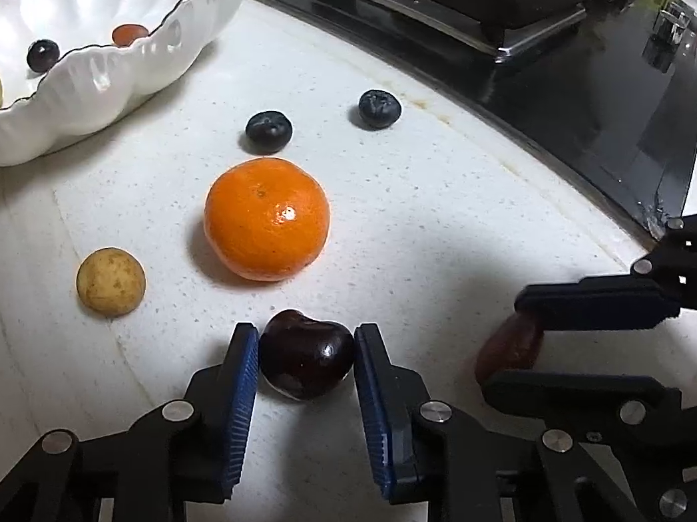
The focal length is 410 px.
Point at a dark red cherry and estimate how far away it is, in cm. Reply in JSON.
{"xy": [307, 357], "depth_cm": 11.4}
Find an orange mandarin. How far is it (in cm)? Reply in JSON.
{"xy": [267, 217], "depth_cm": 13.3}
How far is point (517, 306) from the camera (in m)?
0.13
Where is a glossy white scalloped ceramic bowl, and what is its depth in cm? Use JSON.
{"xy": [124, 92], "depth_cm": 17.6}
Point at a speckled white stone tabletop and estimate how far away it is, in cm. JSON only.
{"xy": [444, 205], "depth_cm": 17.3}
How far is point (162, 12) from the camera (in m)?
0.29
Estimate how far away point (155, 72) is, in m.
0.18
